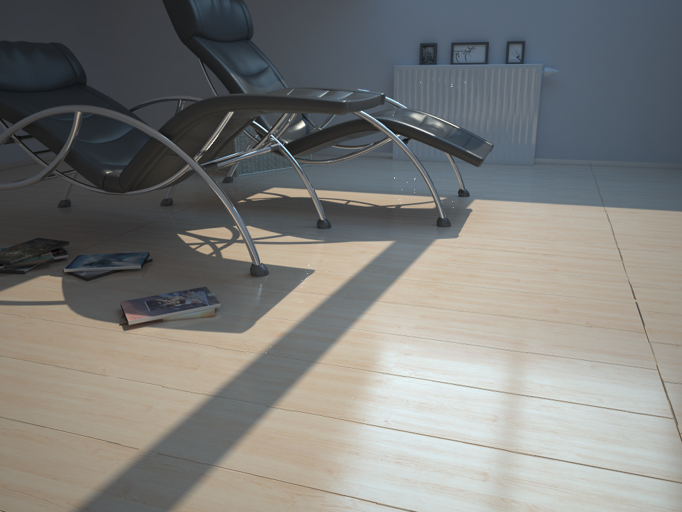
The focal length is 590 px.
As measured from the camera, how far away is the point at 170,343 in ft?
6.05

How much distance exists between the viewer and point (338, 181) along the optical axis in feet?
14.2

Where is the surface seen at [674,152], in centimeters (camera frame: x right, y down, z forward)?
(261, -81, 463)

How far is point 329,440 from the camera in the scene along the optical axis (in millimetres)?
1360

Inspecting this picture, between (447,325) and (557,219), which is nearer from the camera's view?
(447,325)

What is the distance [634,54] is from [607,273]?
2.90 meters

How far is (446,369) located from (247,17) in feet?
9.87

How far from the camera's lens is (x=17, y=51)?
2.96 meters

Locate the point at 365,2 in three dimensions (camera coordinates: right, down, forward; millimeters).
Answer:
(213, -2165, 5047)

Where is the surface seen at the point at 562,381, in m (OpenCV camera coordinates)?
(0.60, 0.34, 1.60)

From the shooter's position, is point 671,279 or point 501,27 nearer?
point 671,279

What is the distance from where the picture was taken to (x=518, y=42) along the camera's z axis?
471cm

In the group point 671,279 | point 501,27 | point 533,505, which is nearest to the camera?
point 533,505

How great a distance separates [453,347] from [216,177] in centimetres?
316

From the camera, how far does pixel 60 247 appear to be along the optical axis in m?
2.67

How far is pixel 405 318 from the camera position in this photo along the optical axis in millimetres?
2002

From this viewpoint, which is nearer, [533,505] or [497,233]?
[533,505]

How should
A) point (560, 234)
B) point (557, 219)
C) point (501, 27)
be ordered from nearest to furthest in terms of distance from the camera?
point (560, 234)
point (557, 219)
point (501, 27)

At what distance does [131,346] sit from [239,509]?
2.75ft

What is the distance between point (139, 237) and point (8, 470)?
1820 millimetres

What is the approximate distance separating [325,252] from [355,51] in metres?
3.07

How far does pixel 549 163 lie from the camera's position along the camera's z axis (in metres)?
4.95

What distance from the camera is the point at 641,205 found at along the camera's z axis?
3.50 m
